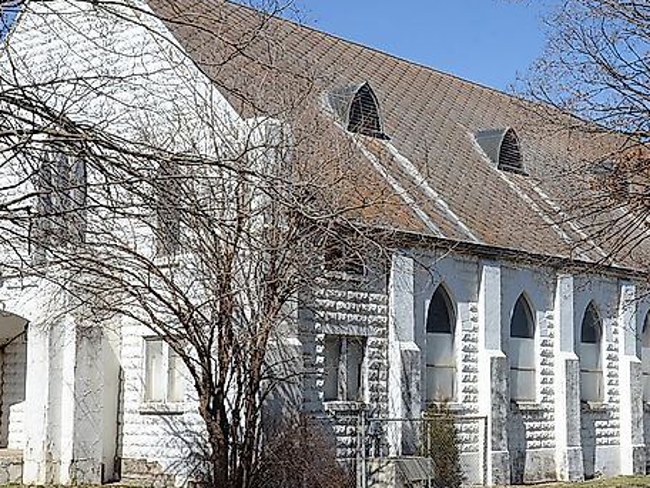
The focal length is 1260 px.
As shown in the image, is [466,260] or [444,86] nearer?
[466,260]

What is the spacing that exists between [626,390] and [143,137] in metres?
15.6

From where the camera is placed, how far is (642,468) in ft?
102

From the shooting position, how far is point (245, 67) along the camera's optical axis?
76.0 feet

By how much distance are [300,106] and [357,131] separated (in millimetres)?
6044

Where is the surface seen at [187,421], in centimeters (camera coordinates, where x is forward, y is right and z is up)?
(2366, -254, -328)

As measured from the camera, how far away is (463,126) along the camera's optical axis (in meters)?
32.9

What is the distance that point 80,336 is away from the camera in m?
24.8

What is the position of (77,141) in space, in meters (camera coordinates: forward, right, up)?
(13.12, -2.54, 1.05)

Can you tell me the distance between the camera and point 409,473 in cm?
2330

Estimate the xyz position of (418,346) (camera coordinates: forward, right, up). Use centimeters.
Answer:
(2522, 186, -203)

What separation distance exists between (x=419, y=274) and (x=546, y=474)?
243 inches

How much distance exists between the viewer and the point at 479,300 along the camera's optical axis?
2678cm

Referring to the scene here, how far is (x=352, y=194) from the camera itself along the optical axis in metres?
22.9

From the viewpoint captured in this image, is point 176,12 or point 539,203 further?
point 539,203

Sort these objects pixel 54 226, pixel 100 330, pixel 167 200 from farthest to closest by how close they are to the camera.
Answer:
pixel 100 330 → pixel 54 226 → pixel 167 200

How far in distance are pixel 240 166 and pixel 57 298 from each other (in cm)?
1046

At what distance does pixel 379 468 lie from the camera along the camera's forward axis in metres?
23.4

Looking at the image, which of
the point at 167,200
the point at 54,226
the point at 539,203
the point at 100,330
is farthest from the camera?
the point at 539,203

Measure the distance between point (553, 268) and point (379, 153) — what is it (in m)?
5.04

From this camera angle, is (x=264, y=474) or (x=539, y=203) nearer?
(x=264, y=474)

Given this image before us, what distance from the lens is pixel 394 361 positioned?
24551 millimetres

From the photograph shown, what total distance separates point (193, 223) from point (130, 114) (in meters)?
7.85
